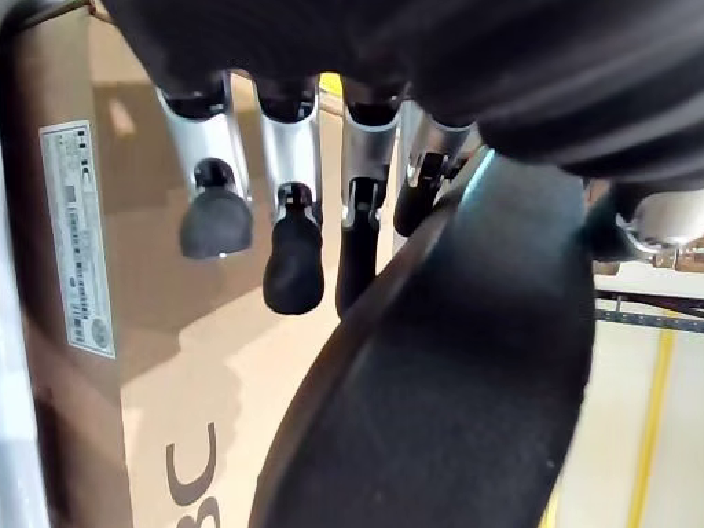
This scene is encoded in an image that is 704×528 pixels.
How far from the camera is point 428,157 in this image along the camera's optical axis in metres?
0.140

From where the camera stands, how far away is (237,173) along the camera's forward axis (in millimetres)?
128

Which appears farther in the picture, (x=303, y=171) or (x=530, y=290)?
(x=303, y=171)

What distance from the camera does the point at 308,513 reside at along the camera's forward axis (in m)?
0.075

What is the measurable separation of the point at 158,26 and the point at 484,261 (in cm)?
7.9

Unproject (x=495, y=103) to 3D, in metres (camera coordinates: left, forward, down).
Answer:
(-0.021, 0.064, -0.023)

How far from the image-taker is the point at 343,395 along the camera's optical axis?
0.255 ft

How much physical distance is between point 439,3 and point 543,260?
7.1 centimetres

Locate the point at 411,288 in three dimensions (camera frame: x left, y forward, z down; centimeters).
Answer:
(-1.2, 8.6, 0.5)

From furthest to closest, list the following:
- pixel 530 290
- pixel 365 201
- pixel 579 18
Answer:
pixel 365 201 → pixel 530 290 → pixel 579 18

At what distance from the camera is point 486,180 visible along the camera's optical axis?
0.386 feet

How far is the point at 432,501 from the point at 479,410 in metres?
0.040

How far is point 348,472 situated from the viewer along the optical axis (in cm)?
7.8

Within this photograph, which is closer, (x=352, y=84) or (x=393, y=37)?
(x=393, y=37)

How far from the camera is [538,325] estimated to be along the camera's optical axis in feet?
0.313

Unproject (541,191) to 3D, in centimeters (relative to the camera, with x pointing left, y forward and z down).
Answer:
(-5.2, 12.1, -2.0)

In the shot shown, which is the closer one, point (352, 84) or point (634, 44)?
point (634, 44)

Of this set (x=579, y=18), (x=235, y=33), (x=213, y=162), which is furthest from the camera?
(x=213, y=162)

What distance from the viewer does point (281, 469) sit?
0.078m

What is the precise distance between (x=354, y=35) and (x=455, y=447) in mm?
88

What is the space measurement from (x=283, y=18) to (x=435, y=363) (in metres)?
0.064

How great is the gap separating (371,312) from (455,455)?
0.049 m

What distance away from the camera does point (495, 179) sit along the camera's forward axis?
0.391 ft
